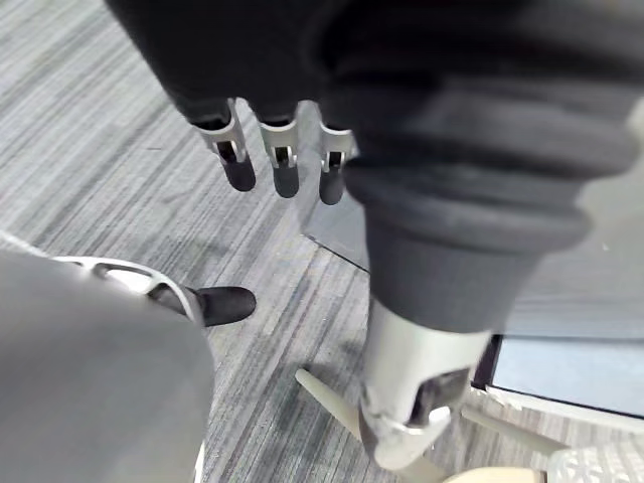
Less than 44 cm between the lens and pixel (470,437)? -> nope
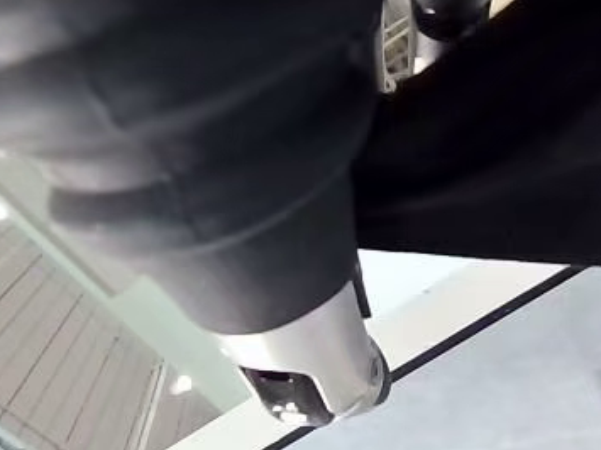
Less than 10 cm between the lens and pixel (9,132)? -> yep
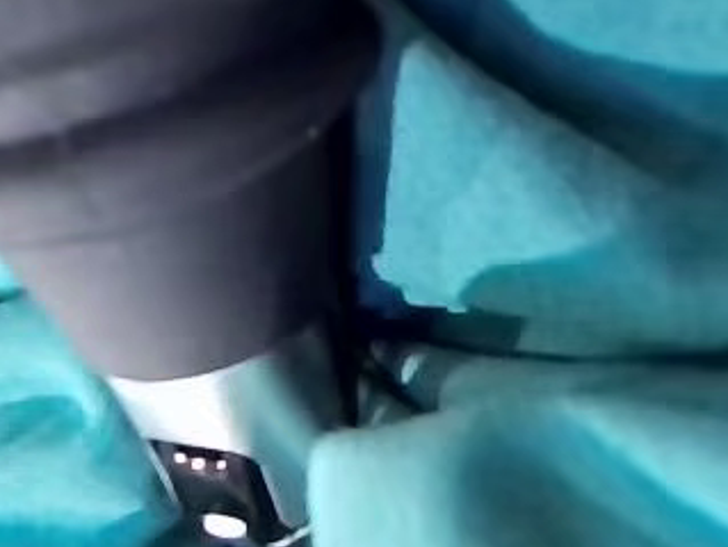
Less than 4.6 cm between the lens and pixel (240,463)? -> nope
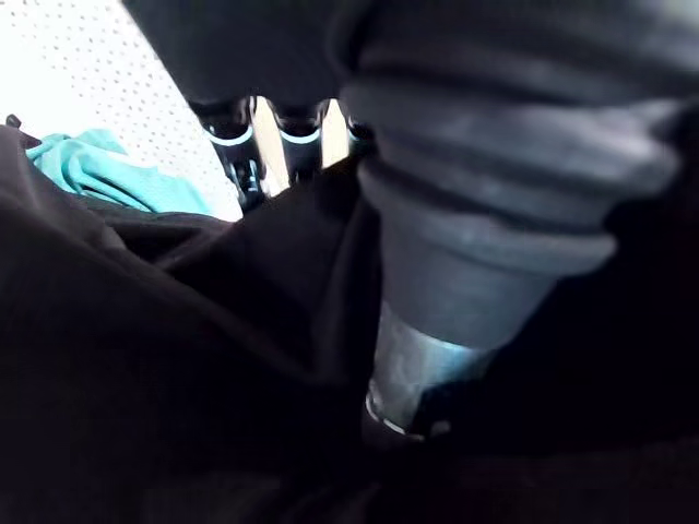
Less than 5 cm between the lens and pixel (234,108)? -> nope
